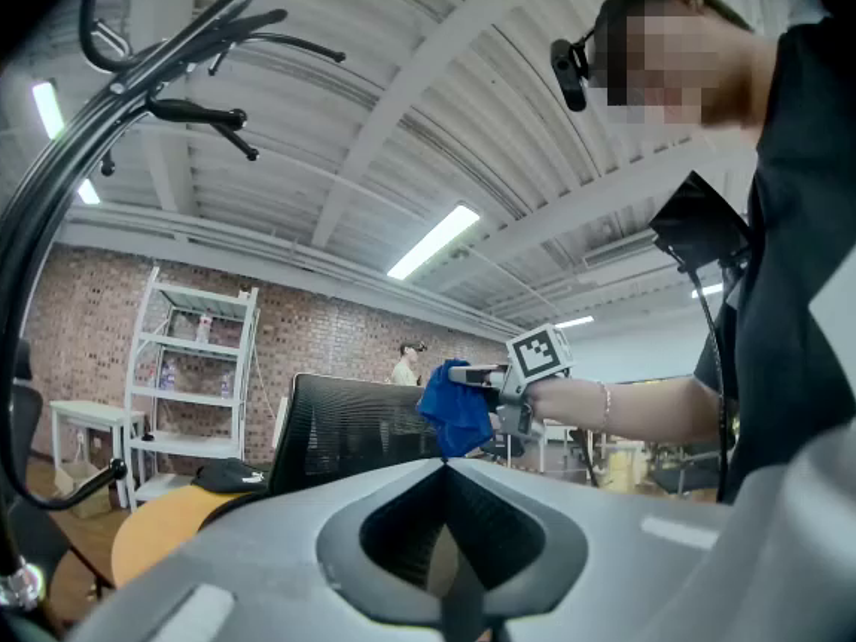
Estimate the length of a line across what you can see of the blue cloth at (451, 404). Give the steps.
Physical size ≈ 14.7 cm
Opposite edges: (434, 369), (473, 447)
Size in pixels = √((473 − 434)² + (447 − 369)²) = 87 px
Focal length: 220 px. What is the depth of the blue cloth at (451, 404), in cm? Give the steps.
Distance from the camera = focal length × physical size ÷ size in pixels = 220 × 14.7 ÷ 87 = 37.2 cm
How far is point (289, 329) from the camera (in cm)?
237.9
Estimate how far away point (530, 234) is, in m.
2.140
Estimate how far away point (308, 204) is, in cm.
194.0
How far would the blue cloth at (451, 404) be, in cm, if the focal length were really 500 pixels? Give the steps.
Distance from the camera = focal length × physical size ÷ size in pixels = 500 × 14.7 ÷ 87 = 84.5 cm
